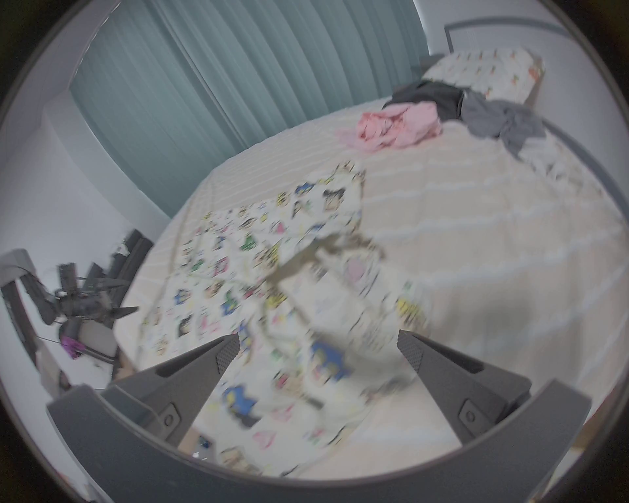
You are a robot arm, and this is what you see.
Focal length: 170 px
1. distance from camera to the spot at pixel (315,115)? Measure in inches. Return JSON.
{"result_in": 43.8}
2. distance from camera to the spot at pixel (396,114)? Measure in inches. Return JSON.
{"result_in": 13.8}
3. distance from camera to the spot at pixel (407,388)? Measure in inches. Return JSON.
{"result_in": 4.5}
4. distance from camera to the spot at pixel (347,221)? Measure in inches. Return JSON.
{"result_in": 10.1}
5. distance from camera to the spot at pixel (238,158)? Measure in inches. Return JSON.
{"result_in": 42.3}
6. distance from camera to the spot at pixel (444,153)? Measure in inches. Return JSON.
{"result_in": 10.6}
